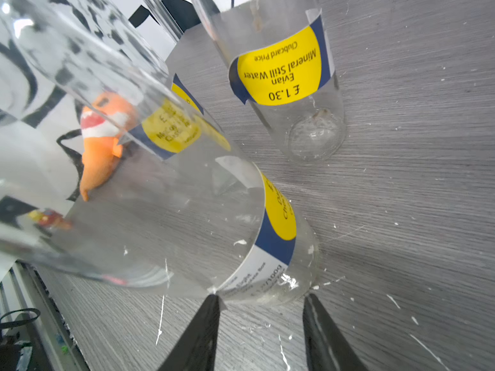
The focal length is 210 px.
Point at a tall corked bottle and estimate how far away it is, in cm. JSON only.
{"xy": [266, 32], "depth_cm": 11.3}
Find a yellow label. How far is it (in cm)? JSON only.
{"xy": [279, 210], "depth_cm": 10.9}
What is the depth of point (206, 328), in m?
0.07
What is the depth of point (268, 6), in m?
0.11
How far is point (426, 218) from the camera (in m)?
0.15
